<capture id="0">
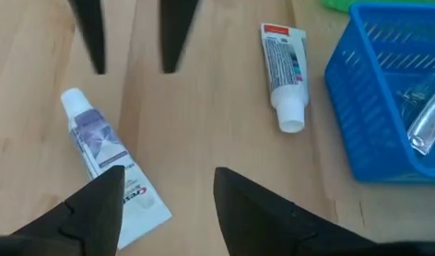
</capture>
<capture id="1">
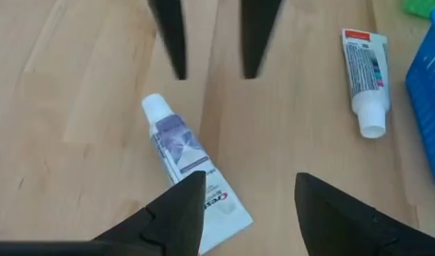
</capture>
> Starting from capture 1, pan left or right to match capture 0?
Right.
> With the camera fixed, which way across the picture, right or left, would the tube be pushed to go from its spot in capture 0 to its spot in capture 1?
Right.
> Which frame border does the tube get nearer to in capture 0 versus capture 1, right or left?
Left.
